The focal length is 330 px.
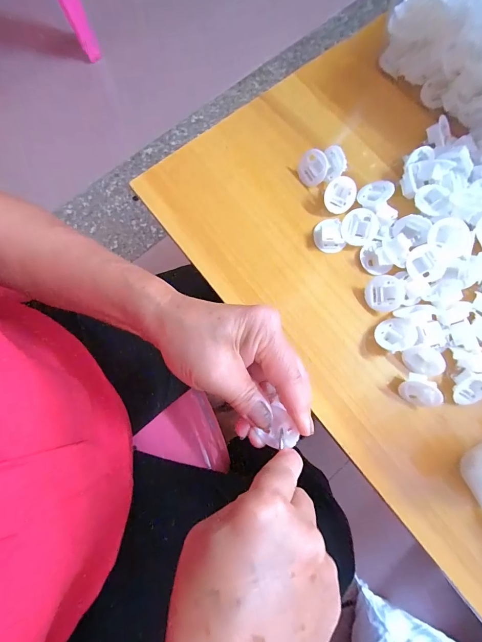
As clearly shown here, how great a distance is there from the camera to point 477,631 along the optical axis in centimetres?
66.7

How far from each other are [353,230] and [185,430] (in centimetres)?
32.8

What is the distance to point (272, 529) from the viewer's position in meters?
0.153

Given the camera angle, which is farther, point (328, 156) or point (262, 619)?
point (328, 156)

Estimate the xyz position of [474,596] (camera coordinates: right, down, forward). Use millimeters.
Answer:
(187, 221, 266)

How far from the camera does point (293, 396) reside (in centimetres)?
20.5

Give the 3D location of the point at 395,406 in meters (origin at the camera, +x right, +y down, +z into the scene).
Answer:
(0.139, 0.077, 0.301)

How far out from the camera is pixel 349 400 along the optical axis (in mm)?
301

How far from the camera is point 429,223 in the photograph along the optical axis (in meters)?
0.303

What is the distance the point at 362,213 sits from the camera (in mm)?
309

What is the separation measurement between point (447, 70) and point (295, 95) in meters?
0.150

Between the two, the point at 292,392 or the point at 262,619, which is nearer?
the point at 262,619

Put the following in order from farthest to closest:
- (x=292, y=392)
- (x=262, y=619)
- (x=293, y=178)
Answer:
(x=293, y=178)
(x=292, y=392)
(x=262, y=619)

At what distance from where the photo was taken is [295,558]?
151 millimetres

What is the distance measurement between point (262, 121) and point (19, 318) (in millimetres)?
315

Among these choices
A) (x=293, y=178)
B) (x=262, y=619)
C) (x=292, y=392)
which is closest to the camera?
(x=262, y=619)

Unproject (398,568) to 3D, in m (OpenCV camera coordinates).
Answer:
(0.342, 0.537, 0.724)

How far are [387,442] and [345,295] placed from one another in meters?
0.136

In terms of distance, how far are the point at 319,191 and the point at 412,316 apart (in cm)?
15.1

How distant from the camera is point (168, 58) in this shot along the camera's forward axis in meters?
0.556

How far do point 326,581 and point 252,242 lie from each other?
0.263 m

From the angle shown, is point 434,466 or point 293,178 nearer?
point 434,466

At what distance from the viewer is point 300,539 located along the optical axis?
0.510ft
